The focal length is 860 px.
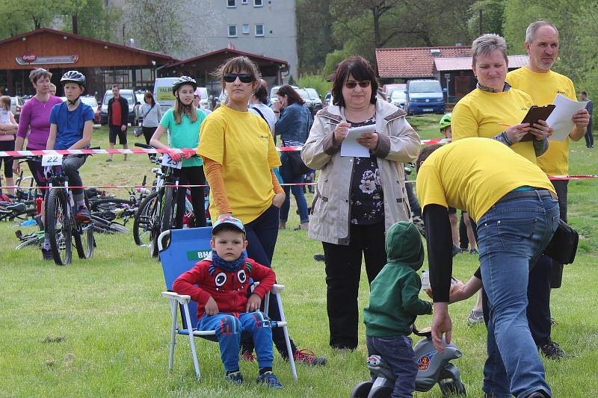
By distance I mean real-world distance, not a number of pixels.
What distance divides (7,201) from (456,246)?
26.5 feet

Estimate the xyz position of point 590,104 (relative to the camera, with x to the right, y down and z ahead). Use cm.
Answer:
(1013, -327, 2986)

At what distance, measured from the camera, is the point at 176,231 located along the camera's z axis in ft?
19.5

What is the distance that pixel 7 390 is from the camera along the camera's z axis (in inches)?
199

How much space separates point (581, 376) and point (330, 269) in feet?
5.84

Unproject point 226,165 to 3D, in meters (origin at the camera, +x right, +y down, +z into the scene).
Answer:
(-0.49, -0.23, 5.79)

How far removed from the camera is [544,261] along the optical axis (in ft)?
18.3

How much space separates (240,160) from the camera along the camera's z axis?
19.0 feet

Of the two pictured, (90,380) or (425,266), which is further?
(425,266)

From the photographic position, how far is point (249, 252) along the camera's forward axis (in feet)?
19.2

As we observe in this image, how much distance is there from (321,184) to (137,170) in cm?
1762

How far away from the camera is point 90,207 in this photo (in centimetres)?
1269

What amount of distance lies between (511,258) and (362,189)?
1780 mm

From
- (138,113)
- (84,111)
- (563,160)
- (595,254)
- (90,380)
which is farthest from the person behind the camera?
(138,113)

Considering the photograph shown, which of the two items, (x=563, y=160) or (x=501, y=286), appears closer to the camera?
(x=501, y=286)

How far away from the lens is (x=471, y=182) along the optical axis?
13.2 ft

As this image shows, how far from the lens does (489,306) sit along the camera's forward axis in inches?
166

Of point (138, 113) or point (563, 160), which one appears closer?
point (563, 160)

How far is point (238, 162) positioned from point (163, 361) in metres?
1.41

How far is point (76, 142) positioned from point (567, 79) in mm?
5735

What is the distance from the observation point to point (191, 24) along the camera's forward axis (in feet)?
252

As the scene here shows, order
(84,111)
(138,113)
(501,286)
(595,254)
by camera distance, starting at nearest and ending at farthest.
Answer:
(501,286)
(84,111)
(595,254)
(138,113)

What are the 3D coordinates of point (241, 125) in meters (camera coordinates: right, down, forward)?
(-0.39, -0.50, 5.83)
